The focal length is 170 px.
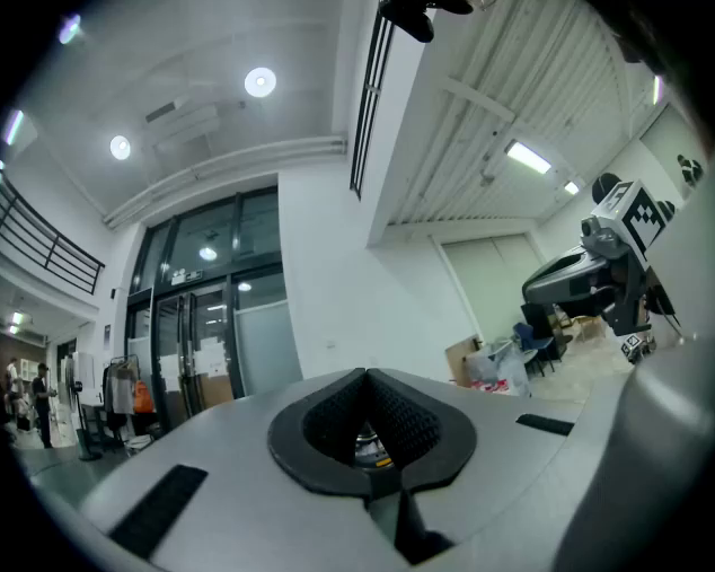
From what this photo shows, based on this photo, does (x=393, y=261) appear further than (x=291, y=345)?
Yes

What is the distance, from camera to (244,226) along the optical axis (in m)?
2.733

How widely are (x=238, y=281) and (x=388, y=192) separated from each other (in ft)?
7.980

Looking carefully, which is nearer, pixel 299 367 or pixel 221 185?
pixel 299 367

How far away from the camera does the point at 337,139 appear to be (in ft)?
9.308

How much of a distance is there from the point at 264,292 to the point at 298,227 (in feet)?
3.560

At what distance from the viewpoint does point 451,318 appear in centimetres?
225.3

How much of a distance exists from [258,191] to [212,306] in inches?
98.05

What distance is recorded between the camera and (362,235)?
2408 mm

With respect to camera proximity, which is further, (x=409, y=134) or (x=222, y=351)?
(x=222, y=351)

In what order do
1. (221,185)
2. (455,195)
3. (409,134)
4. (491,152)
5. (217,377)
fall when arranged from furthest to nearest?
(221,185) > (455,195) > (217,377) > (491,152) > (409,134)

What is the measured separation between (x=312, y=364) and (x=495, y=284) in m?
3.580

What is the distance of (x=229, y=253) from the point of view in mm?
2389

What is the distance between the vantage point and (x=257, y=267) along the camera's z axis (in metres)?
2.327

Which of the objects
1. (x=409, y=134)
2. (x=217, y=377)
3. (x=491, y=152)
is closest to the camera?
(x=409, y=134)

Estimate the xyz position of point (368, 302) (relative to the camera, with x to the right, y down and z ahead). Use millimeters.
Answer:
(134, 212, 2125)

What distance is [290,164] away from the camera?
295.0 cm

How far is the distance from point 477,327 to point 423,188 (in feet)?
7.026

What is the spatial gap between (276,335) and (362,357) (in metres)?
1.152

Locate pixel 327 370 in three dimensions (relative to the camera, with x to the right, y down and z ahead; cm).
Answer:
(-33.1, 92.7, 175.2)

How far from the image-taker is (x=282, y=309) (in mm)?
2239

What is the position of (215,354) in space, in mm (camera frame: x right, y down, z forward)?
(-1890, 912, 1829)

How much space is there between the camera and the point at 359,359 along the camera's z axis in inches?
72.93
